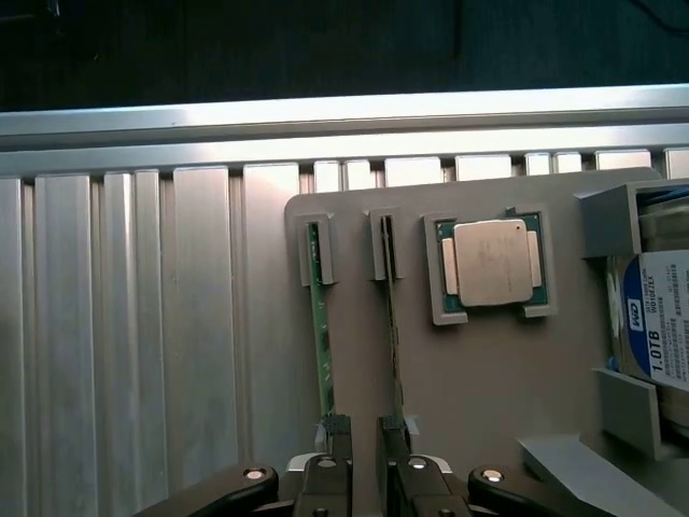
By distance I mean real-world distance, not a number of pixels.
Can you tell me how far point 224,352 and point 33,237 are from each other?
12.8 cm

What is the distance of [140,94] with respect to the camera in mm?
1102

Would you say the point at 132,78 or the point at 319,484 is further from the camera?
the point at 132,78

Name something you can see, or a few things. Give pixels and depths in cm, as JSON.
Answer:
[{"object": "slim green ram stick", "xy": [319, 323], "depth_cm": 20.8}, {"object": "grey plastic holder", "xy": [484, 397], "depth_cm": 22.6}]

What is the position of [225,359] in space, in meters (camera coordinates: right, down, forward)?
(-0.066, 0.053, 0.236)

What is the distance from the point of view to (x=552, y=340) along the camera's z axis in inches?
8.95

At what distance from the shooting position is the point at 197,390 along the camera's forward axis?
0.235 meters

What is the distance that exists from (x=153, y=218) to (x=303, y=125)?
10.0 centimetres

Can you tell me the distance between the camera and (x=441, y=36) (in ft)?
3.693

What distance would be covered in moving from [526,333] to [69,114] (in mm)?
285

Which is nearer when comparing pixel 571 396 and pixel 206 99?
pixel 571 396

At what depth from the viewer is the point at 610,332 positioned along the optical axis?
22.4cm

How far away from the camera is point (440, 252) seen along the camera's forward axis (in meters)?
0.218

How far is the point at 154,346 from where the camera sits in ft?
0.778

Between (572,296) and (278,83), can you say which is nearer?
(572,296)

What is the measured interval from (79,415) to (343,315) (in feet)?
0.522

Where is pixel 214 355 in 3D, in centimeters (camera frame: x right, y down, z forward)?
(-7.2, 5.2, 23.6)

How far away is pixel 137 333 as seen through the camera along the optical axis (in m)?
0.237
